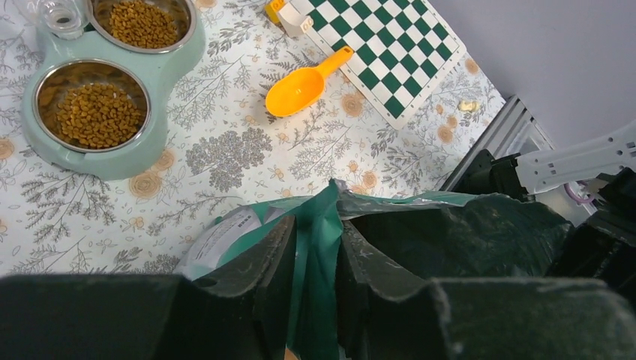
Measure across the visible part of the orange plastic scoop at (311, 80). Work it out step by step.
Real span ~ 5.7 cm
Edges: (302, 67), (321, 96)
Apparent span = sqrt((321 - 302)**2 + (96 - 67)**2) = 35 px
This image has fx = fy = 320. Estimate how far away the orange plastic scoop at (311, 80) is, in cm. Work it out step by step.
Depth = focal length * real span / apparent span = 320 * 5.7 / 35 = 52.1 cm
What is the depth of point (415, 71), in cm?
67.9
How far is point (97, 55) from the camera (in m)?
0.396
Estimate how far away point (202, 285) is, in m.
0.071
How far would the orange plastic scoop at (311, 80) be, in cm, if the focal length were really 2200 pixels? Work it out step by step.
Depth = focal length * real span / apparent span = 2200 * 5.7 / 35 = 358.3 cm
